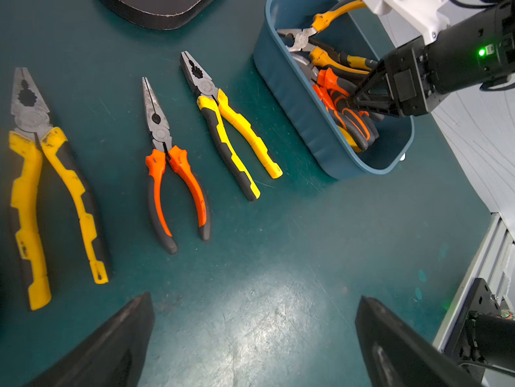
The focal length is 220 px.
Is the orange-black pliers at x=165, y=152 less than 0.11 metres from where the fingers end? no
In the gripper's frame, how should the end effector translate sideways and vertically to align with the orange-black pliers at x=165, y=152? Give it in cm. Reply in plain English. In gripper coordinates, pointing the fingers straight at the orange-black pliers at x=165, y=152 calls for a shift of 8.8 centimetres to the left and 2.0 centimetres up.
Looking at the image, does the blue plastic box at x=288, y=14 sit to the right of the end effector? yes
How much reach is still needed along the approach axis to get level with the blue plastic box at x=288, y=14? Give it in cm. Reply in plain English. Only counting the approach direction, the blue plastic box at x=288, y=14 is forward of the fingertip plane by 30.7 centimetres.
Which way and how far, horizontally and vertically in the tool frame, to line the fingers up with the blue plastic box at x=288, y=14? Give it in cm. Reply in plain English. Aligning the claw with the blue plastic box at x=288, y=14 in the gripper frame takes 4.6 centimetres to the right and 15.3 centimetres up.
